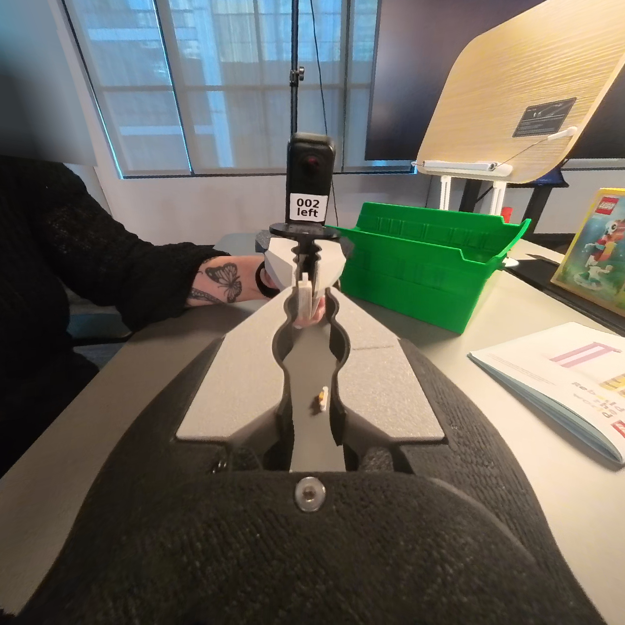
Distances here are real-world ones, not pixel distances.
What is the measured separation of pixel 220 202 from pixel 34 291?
2783mm

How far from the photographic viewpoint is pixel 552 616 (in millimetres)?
37

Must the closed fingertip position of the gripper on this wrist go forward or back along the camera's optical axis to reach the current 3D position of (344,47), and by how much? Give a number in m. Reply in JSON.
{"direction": "forward", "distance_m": 2.067}

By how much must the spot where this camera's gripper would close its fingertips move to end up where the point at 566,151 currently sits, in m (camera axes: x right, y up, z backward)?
(0.329, 0.195, -0.185)

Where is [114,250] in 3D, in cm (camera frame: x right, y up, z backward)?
(-26.3, 8.2, -34.8)

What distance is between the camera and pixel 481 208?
237.6 cm

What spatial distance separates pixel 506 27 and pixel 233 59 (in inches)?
104.69

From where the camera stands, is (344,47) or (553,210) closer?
(344,47)

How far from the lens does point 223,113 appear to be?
2429 millimetres

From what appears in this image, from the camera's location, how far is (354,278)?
0.38 m

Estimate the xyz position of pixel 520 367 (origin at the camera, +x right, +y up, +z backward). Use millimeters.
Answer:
(201, -53, -254)

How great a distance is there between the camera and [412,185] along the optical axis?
2726mm

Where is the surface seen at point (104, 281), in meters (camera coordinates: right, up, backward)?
(-0.274, 0.041, -0.346)

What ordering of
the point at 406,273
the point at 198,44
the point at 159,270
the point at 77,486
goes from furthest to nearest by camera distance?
the point at 198,44, the point at 159,270, the point at 406,273, the point at 77,486

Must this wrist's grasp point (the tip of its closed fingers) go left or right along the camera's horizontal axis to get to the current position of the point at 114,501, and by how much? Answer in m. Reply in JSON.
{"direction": "left", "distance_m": 0.040}

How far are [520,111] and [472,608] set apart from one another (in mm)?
583

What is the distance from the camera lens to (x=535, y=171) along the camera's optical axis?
0.37 meters

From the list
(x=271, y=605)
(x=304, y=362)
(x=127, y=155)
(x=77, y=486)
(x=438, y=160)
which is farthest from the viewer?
(x=127, y=155)

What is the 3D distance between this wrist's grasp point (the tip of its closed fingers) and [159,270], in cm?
29.4

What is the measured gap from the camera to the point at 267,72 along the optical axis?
2.29 meters

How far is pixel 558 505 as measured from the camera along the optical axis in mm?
161

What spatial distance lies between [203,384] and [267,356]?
21 millimetres

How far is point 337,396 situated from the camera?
0.07 m

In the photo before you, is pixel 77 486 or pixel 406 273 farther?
pixel 406 273

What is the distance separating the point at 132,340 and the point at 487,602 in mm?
364

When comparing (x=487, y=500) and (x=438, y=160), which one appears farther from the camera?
(x=438, y=160)

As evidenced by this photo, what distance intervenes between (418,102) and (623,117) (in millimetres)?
989
